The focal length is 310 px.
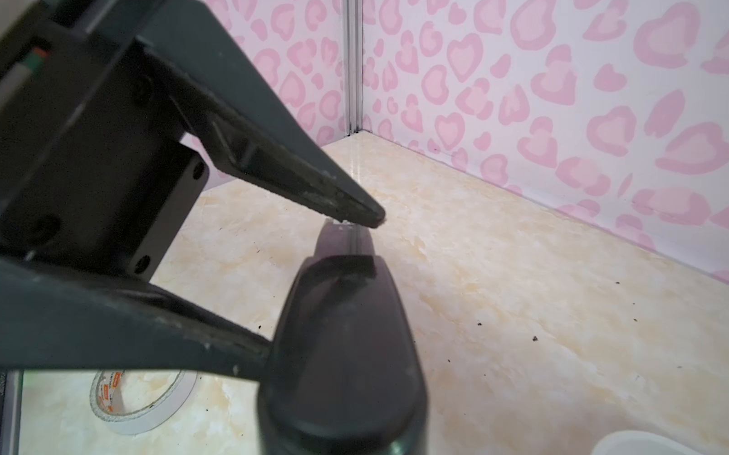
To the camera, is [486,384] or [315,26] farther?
[315,26]

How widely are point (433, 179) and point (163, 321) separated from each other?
0.587 meters

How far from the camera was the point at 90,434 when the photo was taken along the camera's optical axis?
26.2 cm

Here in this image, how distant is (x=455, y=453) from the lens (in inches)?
10.25

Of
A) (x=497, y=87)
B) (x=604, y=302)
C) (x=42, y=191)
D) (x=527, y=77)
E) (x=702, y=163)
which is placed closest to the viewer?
(x=42, y=191)

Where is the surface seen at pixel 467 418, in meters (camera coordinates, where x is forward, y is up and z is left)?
(0.282, -0.161, -0.091)

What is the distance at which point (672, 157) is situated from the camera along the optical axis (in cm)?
43.4

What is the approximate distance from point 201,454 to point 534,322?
36.3 centimetres

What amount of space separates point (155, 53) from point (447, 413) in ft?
1.044

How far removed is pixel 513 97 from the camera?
549 millimetres

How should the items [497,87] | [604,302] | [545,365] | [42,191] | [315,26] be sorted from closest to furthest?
[42,191] → [545,365] → [604,302] → [497,87] → [315,26]

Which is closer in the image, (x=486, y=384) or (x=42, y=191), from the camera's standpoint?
(x=42, y=191)

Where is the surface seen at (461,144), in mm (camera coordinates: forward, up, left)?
(655, 162, -198)

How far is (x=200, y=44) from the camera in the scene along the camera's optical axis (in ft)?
0.247

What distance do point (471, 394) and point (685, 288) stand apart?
321 mm

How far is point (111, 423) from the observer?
25.1 cm

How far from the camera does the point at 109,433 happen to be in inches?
10.39

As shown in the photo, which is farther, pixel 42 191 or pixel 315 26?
pixel 315 26

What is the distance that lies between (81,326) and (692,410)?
0.448 metres

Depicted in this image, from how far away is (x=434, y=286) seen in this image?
405 millimetres

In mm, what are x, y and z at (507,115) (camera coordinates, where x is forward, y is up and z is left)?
(566, 187, -252)

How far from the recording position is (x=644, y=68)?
0.422 meters

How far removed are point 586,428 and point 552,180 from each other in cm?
38.4
